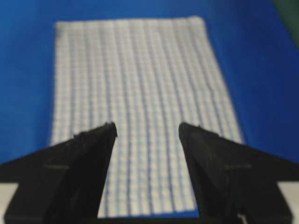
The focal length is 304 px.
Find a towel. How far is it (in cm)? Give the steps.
Pixel: (140, 93)
Edge pixels: (53, 120), (234, 113)
Apparent size = √((234 − 53)² + (120 − 113)²) = 181 px
Real size ≈ 26.9 cm
Distance = focal length × real size / apparent size = 304 × 26.9 / 181 = 45.2 cm
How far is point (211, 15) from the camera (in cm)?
59.4
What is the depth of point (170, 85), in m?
0.485
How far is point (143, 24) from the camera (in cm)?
56.5
